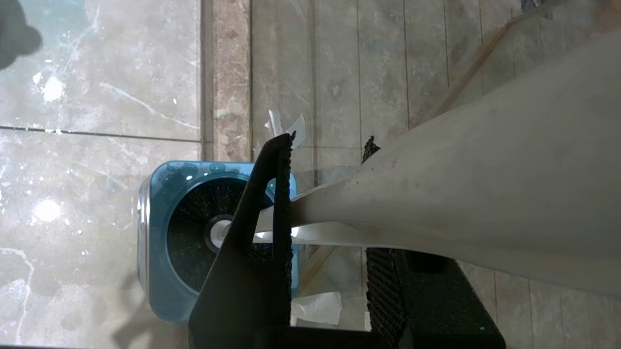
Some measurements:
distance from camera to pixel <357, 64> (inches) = 20
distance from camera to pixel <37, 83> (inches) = 14
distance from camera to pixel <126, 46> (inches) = 15
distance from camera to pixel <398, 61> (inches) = 22
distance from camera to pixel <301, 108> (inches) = 18
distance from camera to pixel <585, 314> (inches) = 27
